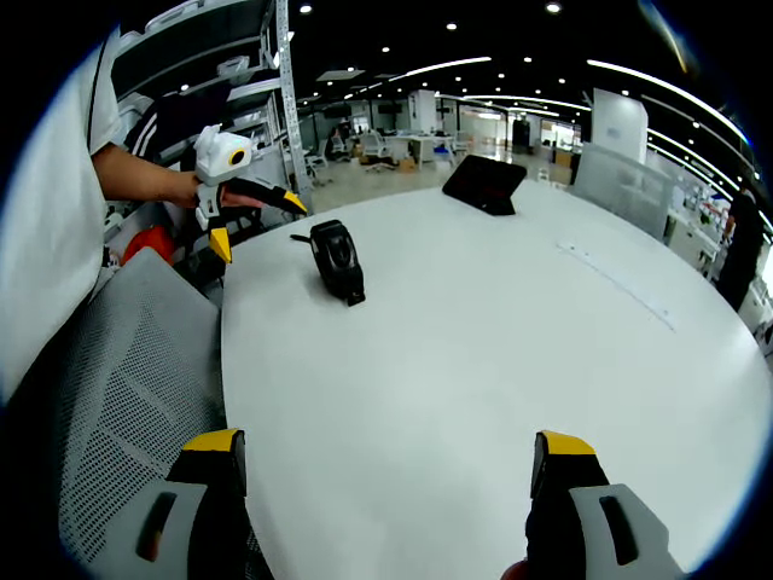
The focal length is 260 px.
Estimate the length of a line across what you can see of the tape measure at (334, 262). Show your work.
True size ≈ 5.9 cm
Endpoints: (319, 274), (356, 248)
Apparent size = sqrt((356 - 319)^2 + (274 - 248)^2) = 45 px
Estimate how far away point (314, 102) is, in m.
4.101
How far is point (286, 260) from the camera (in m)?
0.432
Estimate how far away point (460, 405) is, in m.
0.196
